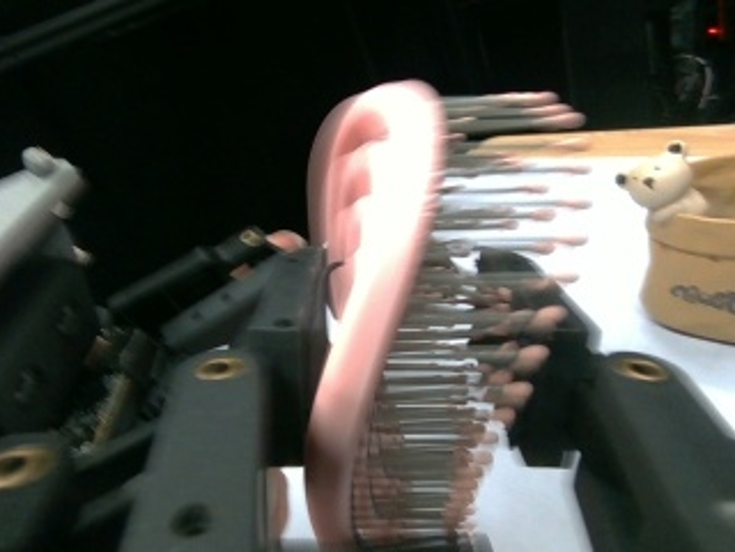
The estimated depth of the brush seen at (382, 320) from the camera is 7.3 centimeters.
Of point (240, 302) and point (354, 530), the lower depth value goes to point (354, 530).
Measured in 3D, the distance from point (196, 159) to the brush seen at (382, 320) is 116.1 centimeters.
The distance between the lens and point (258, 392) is 6.6 centimeters.
